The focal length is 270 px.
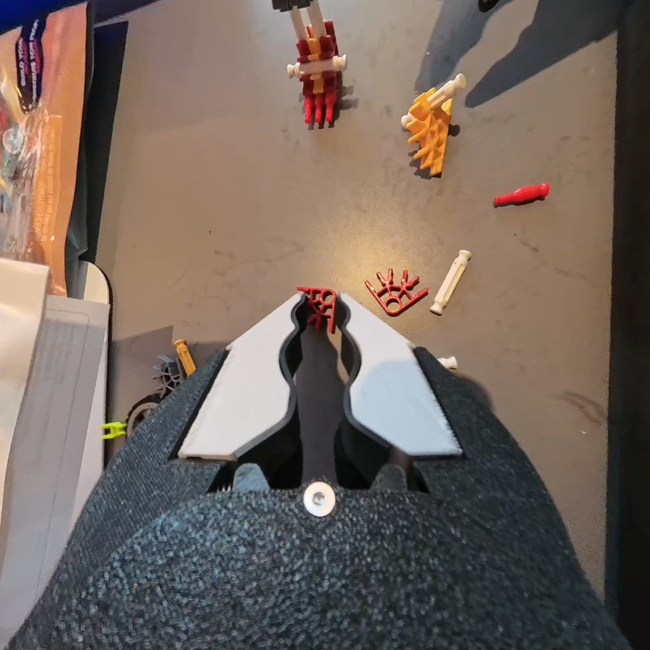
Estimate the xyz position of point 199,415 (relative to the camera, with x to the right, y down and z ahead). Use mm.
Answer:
(-33, 24, 72)

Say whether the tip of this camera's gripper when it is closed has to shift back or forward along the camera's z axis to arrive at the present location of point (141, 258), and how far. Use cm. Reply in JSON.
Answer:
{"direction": "forward", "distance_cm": 4.1}

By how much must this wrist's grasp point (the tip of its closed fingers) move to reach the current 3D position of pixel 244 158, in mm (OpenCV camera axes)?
(-51, -91, 23)

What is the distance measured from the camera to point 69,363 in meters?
0.132

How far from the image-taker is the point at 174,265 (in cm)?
18.5

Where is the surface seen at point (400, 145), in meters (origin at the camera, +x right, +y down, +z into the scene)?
(0.042, -0.099, 0.150)

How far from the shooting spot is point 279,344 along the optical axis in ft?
0.318

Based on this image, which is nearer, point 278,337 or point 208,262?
point 278,337

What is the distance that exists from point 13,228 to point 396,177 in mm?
289

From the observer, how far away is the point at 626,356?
114 mm

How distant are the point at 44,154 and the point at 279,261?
7.25 inches

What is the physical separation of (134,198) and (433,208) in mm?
203

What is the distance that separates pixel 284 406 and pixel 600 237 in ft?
0.520

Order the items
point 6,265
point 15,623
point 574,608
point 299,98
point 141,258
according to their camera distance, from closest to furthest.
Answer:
point 574,608, point 6,265, point 15,623, point 299,98, point 141,258

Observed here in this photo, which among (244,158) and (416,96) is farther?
(244,158)

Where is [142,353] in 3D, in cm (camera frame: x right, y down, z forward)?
(-12.7, 2.0, 18.9)

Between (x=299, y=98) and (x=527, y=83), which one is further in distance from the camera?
(x=299, y=98)

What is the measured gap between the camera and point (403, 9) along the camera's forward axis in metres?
0.152

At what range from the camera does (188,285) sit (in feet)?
0.596

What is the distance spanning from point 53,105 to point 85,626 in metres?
0.287

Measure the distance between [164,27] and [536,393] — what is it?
0.334 meters

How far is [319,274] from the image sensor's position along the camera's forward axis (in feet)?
0.521

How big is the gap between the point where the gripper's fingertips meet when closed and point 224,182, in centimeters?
10.5

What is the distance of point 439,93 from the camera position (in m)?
0.126

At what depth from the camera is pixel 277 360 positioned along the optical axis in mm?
90

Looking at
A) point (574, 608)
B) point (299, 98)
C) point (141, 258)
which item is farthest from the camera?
point (141, 258)

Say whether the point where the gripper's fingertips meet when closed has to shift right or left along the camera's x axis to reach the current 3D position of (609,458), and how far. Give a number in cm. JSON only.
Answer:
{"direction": "right", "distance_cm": 12.5}
